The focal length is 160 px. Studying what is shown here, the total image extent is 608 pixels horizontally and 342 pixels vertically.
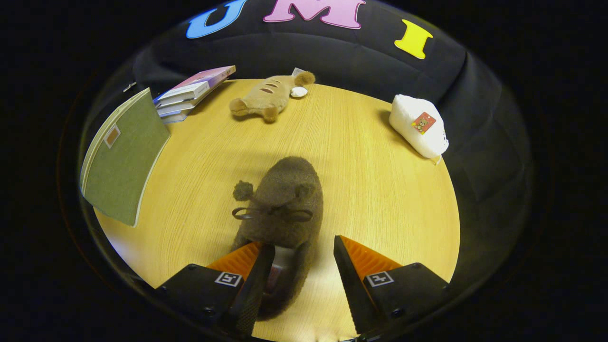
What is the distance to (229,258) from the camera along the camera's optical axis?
92 millimetres

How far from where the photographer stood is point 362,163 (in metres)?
0.280

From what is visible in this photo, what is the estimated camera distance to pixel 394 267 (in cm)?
7.7

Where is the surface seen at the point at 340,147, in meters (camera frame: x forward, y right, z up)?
(0.297, 0.064, 0.068)

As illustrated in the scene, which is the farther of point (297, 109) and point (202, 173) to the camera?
point (297, 109)

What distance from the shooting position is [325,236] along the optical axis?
20.1 cm

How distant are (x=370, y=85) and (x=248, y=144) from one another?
565 mm

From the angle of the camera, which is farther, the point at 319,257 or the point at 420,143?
the point at 420,143

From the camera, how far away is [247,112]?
286 millimetres

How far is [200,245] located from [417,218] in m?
0.367

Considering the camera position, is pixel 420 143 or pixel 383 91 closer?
pixel 420 143

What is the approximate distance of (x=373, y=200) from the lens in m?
0.240

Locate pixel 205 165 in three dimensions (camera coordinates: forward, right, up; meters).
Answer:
(0.244, -0.189, 0.025)

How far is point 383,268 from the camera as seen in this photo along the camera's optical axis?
79 mm

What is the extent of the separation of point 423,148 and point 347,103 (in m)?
0.263

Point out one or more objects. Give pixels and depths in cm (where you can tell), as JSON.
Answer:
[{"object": "fuzzy slipper", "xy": [280, 199]}, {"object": "wooden table", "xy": [380, 190], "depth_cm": 25.2}, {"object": "plush toy", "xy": [268, 97], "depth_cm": 28.6}, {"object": "soft white pack", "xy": [418, 126], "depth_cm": 25.2}, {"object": "folder", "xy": [123, 156]}]

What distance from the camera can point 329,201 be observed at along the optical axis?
0.231 meters

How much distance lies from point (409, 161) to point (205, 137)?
0.463 metres
